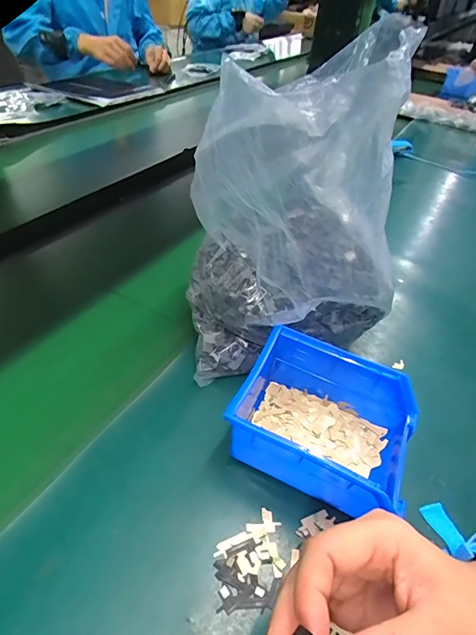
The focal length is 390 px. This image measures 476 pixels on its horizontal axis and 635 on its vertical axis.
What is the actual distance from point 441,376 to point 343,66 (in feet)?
1.048

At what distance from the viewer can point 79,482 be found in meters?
0.288

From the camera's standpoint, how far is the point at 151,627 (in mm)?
244

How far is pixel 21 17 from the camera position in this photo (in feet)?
3.673

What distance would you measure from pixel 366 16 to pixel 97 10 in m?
1.287

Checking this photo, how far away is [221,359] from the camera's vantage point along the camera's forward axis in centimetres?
37.1

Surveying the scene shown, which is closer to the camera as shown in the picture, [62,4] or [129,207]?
[129,207]

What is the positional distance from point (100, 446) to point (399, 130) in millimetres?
1219

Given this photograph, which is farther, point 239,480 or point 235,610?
point 239,480

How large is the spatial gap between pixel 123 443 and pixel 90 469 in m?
0.030

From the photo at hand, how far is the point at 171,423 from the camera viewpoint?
1.096ft

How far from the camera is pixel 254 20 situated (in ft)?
6.407

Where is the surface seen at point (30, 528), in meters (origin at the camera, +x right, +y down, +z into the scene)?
(-0.143, 0.145, 0.268)

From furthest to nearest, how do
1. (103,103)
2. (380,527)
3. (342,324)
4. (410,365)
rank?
(103,103), (410,365), (342,324), (380,527)

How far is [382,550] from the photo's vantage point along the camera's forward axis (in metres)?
0.180

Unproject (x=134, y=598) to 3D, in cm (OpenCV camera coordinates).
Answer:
(-6.7, 18.1, 25.2)

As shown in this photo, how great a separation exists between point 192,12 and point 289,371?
2.178m

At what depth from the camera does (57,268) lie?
0.926 m

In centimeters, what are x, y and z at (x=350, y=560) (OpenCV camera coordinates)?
(5.1, 11.0, 17.7)

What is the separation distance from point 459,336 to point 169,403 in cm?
35.7

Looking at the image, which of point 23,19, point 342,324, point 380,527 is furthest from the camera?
point 23,19

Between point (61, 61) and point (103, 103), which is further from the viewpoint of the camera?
point (61, 61)

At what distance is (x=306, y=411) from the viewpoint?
356mm
